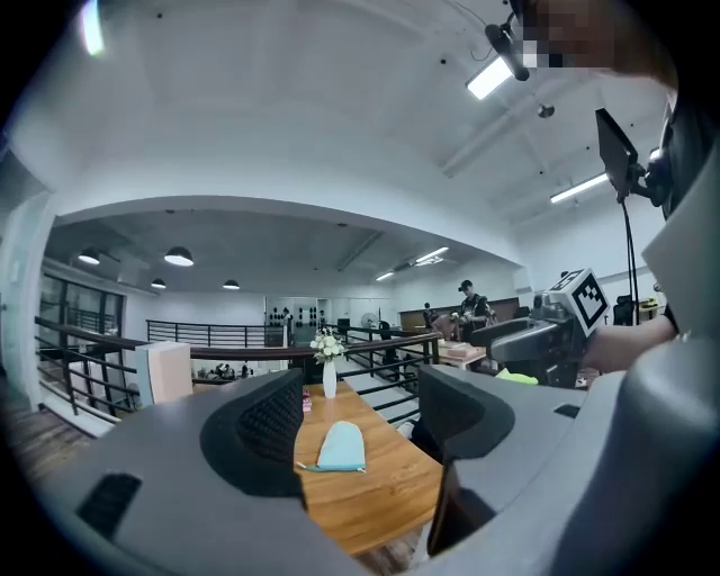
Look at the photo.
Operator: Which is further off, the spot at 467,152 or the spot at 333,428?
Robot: The spot at 467,152.
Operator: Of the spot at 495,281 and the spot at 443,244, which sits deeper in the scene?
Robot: The spot at 495,281.
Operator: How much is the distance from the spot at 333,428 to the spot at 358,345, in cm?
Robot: 83 cm.
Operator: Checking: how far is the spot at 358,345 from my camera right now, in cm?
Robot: 132 cm.
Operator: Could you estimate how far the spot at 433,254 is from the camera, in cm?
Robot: 456 cm.
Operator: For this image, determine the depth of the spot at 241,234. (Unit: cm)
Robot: 361 cm.
